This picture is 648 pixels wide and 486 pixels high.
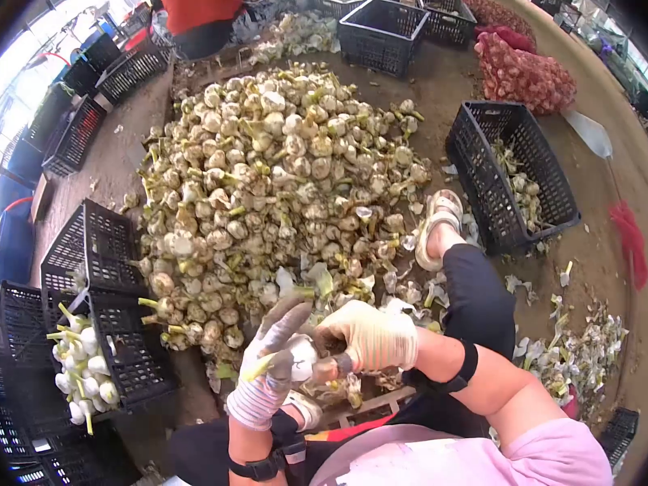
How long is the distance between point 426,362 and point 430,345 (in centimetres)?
2.2

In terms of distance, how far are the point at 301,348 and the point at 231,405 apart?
4.33 inches

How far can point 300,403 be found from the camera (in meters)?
0.542

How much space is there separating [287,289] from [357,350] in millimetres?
410

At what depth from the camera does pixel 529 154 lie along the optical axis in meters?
0.611

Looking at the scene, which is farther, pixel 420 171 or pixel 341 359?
pixel 420 171

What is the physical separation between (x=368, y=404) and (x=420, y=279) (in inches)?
14.92

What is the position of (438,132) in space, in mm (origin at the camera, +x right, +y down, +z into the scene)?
(430, -423, 804)

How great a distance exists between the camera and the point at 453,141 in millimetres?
699

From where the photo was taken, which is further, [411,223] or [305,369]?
[411,223]

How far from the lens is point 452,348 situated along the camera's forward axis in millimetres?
236

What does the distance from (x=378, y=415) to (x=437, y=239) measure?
0.508 m

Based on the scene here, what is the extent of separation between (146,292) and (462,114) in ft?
3.539

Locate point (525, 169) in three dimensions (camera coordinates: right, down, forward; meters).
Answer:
(0.710, -0.271, 0.640)

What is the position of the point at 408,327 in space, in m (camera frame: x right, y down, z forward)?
(0.091, 0.090, 0.244)

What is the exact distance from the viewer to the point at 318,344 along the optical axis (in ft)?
0.834

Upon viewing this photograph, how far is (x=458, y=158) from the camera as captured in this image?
707mm

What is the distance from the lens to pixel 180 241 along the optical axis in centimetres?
50.9

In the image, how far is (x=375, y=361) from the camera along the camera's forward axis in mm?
231

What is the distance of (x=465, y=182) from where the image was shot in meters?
0.706
